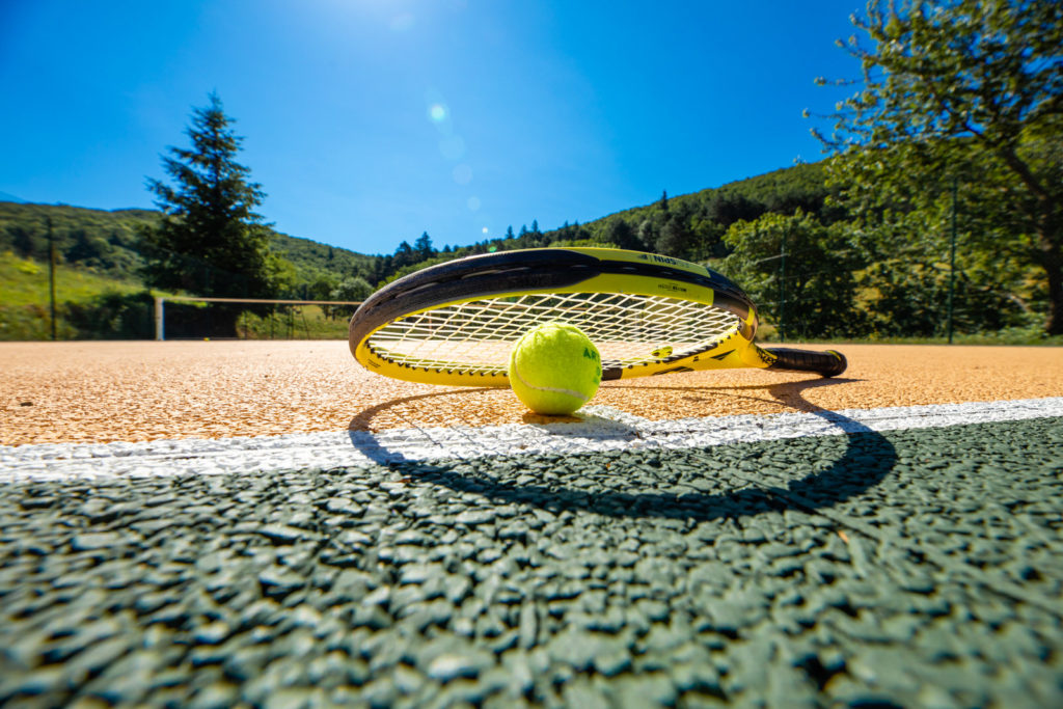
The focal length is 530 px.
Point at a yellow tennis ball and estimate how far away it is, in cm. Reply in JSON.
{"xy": [555, 369], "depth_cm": 42.8}
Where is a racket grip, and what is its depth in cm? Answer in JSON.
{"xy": [808, 360], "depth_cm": 69.2}
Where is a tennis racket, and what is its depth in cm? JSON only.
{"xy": [575, 295], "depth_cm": 48.2}
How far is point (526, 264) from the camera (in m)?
0.362
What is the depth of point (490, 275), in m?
0.362
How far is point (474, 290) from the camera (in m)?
0.360
